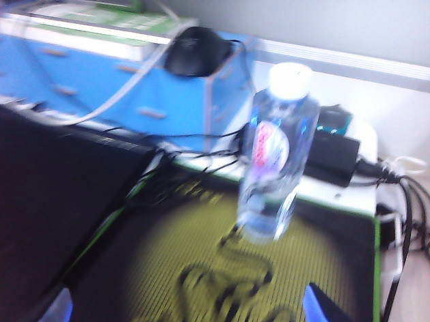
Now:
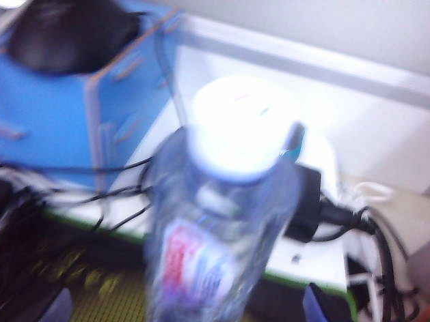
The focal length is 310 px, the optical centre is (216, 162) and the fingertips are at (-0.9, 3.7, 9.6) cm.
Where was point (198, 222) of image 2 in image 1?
[271, 121]
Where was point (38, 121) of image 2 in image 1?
[174, 106]
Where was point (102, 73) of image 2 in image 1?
[213, 75]
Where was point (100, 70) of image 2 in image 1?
[212, 74]
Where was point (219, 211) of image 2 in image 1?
[281, 116]
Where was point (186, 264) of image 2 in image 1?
[265, 145]
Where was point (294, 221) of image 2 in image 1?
[335, 169]
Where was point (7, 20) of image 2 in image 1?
[162, 49]
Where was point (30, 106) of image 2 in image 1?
[171, 98]
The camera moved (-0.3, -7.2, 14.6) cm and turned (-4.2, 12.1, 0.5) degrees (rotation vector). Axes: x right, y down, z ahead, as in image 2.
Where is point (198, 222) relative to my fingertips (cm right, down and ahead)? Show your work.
Same point in image 1: (271, 121)
Lens distortion: small
With the camera's turn undone = (271, 121) rotated by (4.2, -12.1, -0.5) degrees = (205, 98)
Parallax in y = 98 - 222 = -124 px
Pixels from centre = 98 - 162 = -64 px
Depth = (focal length * move down - pixels from centre * move ahead) / parallax = (310 * (-7.2) - (-64) * 14.6) / (-124) = (-2232 - (-934.4)) / (-124) = -1297.6 / (-124) = 10.5 cm
Right of the camera = (x - centre x) * depth / focal length = (198 - 216) * 10.5 / 310 = -0.6 cm
Down from the camera = (y - centre y) * depth / focal length = (222 - 162) * 10.5 / 310 = 2.0 cm
Offset = (right, down, depth) - fingertips = (-0.6, 2.0, 10.5) - (-0.9, 3.7, 9.6) = (0.3, -1.7, 0.9) cm
Is that point where the fingertips would close? no
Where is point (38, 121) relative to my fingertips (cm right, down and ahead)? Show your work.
Same point in image 1: (174, 106)
Lens distortion: small
With the camera's turn undone = (174, 106) rotated by (4.2, -12.1, -0.5) degrees = (102, 79)
Parallax in x = 102 - 38 = 64 px
Pixels from centre = 102 - 216 = -114 px
Depth = (focal length * move right - pixels from centre * move ahead) / parallax = (310 * (-0.3) - (-114) * 14.6) / 64 = (-93 - (-1664.4)) / 64 = 1571.4 / 64 = 24.6 cm
Right of the camera ~ -14.0 cm
Down from the camera ~ -3.3 cm
Offset = (right, down, depth) - fingertips = (-14.0, -3.3, 24.6) - (-0.9, 3.7, 9.6) = (-13.1, -7.0, 15.0) cm
Is that point where the fingertips would close? no
